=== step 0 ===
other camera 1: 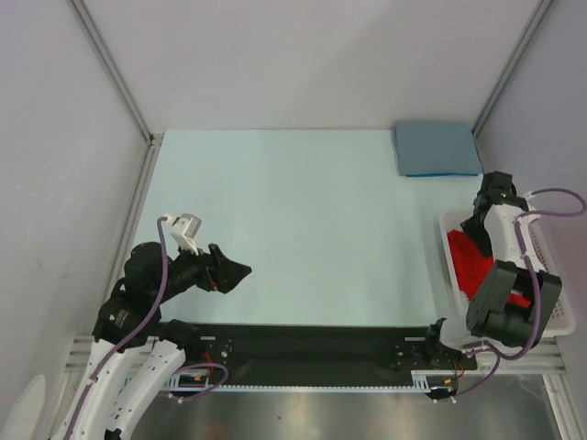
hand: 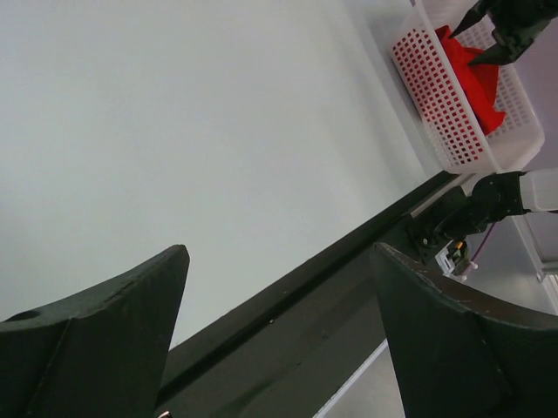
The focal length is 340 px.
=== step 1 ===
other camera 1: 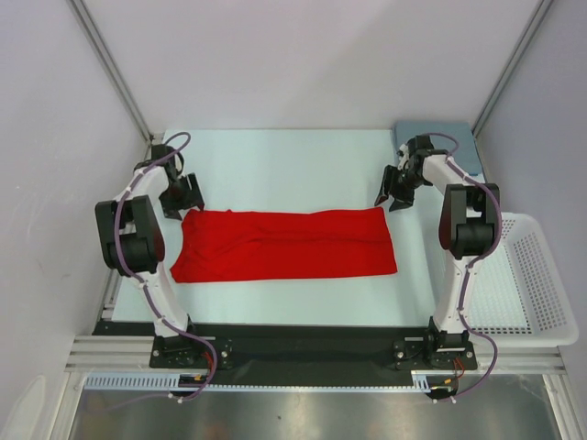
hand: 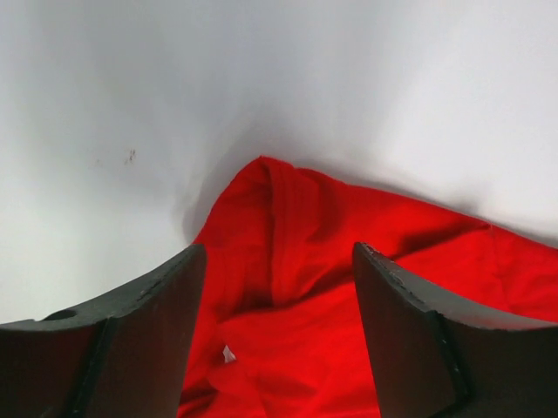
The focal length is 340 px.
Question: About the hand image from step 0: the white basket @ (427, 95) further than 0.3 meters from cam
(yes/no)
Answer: yes

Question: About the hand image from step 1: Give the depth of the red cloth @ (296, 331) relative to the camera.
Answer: 0.206 meters.

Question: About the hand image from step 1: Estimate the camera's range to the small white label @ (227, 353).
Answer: Close to 0.222 meters.

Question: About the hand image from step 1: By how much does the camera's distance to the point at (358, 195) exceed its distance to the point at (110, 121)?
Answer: 0.025 meters, approximately.

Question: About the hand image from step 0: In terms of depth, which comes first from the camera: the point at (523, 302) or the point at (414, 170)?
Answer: The point at (414, 170) sits closer.

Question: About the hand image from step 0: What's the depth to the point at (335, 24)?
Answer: It's 0.573 meters away.

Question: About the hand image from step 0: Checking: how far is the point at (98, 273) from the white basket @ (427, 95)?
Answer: 0.590 meters

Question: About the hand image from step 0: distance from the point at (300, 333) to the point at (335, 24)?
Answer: I get 0.494 meters.

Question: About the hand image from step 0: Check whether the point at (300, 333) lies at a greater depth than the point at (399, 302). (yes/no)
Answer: yes

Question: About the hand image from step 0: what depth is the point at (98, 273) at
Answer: About 0.305 meters from the camera.

